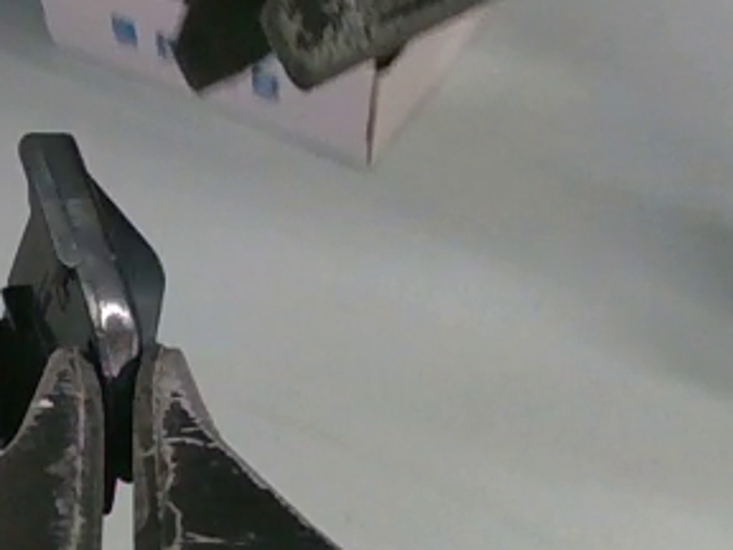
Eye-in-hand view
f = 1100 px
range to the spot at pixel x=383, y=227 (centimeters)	53.2
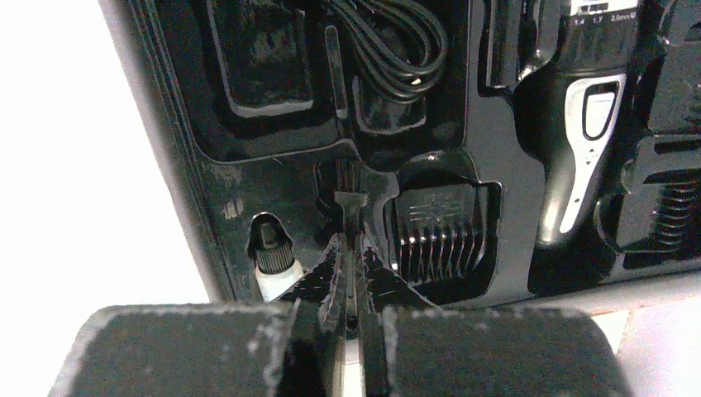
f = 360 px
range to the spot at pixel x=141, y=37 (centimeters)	10.7
